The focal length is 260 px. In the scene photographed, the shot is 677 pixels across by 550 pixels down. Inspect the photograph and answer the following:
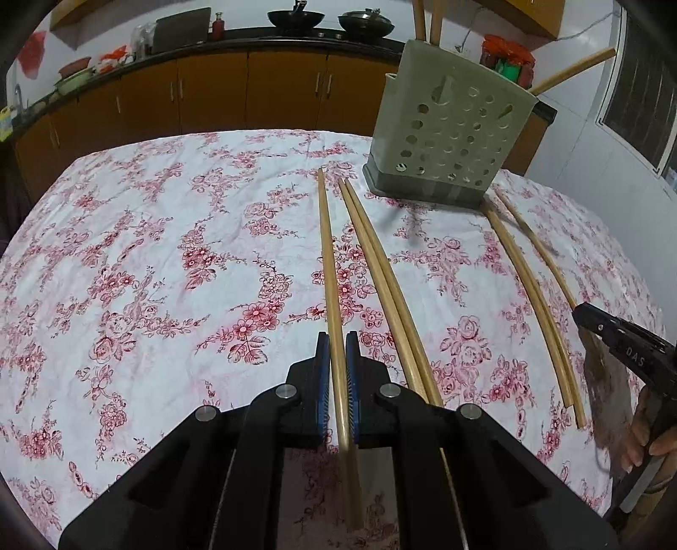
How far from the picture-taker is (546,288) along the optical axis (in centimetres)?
19.1

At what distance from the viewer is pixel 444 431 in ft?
0.208

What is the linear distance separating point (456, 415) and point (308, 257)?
130 millimetres

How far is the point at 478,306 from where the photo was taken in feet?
0.540

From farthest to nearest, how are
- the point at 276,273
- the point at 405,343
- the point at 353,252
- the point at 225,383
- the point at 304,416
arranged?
the point at 353,252 → the point at 276,273 → the point at 405,343 → the point at 225,383 → the point at 304,416

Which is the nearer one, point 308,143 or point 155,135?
point 308,143

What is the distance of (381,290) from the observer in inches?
6.22

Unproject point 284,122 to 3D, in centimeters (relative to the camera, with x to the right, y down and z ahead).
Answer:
(-27.7, -79.6, 118.7)

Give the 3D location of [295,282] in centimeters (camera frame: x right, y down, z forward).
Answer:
(-2.6, 0.5, 15.5)

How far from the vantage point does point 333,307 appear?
0.146 m

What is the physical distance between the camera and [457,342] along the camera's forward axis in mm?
144

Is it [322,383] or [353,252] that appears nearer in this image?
[322,383]

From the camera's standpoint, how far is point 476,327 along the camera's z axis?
6.01 inches

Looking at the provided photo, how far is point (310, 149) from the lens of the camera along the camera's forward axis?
27.2cm

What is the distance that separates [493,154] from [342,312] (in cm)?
20.8

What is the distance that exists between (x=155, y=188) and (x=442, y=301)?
0.267m

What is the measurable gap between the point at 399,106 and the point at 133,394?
0.835 feet

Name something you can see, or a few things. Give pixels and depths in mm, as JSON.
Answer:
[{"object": "single chopstick", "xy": [328, 262], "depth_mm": 167}, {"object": "white cloth", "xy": [169, 253], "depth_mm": 153}, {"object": "grey-green perforated utensil holder", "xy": [448, 140], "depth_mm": 188}]
